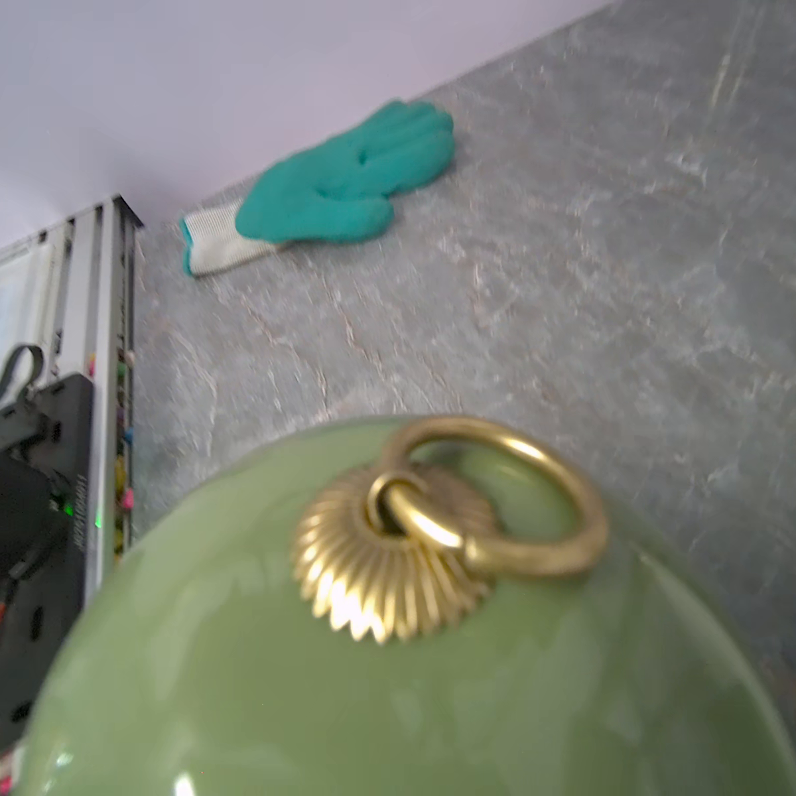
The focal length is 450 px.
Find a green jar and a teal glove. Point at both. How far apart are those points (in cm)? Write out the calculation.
Green jar: pixel (564, 703), depth ≈ 6.3 cm
Teal glove: pixel (317, 197), depth ≈ 32.0 cm
Offset across the image ≈ 18.6 cm
Depth offset = 32.0 − 6.3 = 25.7 cm
Straight-line distance = √(offset across the image² + depth offset²) = √(18.6² + 25.7²) = 31.7 cm
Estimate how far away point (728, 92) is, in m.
0.302
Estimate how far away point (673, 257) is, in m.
0.246
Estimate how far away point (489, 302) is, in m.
0.263
